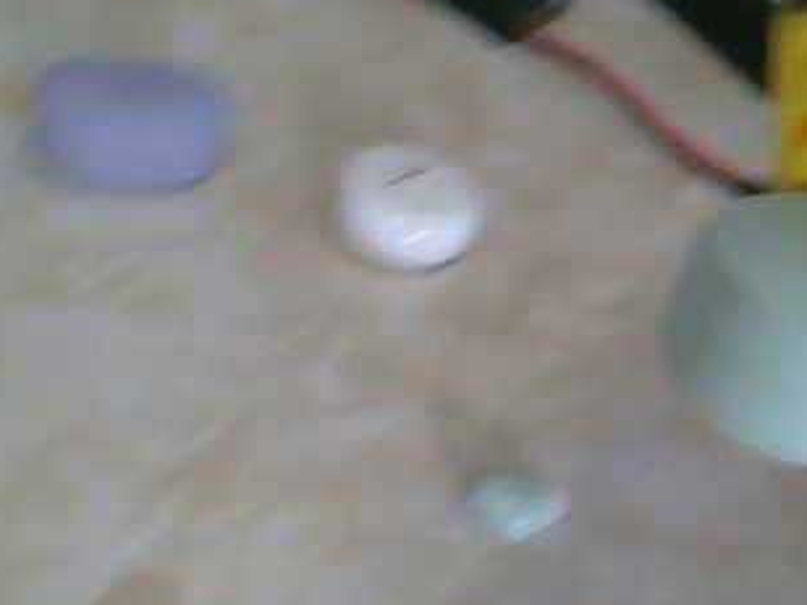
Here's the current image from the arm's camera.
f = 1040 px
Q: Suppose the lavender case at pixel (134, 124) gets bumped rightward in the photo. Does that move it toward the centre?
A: yes
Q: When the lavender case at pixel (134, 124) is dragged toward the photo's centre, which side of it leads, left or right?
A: right
